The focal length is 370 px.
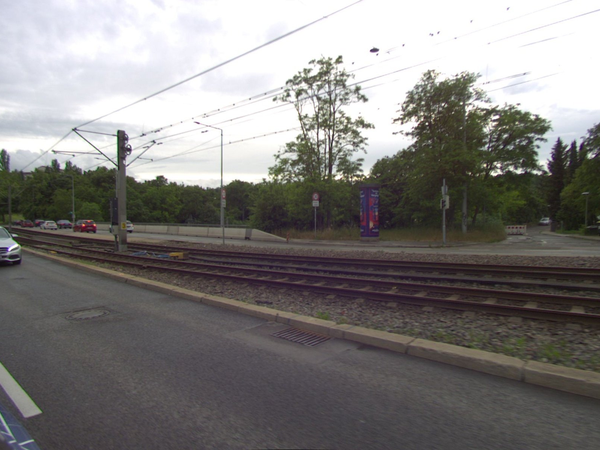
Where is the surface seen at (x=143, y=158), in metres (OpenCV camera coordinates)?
(-9.03, -3.70, 21.33)

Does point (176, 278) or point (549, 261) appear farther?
point (549, 261)

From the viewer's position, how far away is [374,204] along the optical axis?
90.3 feet

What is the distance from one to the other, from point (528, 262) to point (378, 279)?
5001mm

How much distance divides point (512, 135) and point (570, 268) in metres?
28.9

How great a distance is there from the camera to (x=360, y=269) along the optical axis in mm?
10468

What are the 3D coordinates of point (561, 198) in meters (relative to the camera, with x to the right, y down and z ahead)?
(35.49, -3.49, 51.51)

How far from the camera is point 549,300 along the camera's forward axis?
667 cm

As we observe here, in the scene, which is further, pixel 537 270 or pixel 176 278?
pixel 176 278

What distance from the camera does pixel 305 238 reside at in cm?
3009

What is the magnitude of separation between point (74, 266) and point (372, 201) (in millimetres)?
19983

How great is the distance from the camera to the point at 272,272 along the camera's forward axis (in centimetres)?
1095

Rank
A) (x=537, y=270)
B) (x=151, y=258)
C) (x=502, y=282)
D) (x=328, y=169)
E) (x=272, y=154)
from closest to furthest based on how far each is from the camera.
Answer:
(x=502, y=282) < (x=537, y=270) < (x=151, y=258) < (x=272, y=154) < (x=328, y=169)

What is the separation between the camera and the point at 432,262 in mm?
11947

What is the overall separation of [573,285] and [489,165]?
92.9 feet

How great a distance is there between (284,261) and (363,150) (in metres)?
20.6

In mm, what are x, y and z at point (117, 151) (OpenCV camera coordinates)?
(-10022, -3915, 20341)

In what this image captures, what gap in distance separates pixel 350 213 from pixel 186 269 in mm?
26457

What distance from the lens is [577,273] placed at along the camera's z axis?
27.8 feet

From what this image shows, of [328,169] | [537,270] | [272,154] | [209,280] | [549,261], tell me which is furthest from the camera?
[328,169]

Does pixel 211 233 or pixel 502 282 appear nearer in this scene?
pixel 502 282

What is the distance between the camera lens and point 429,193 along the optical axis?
3062 cm

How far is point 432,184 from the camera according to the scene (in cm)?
3043
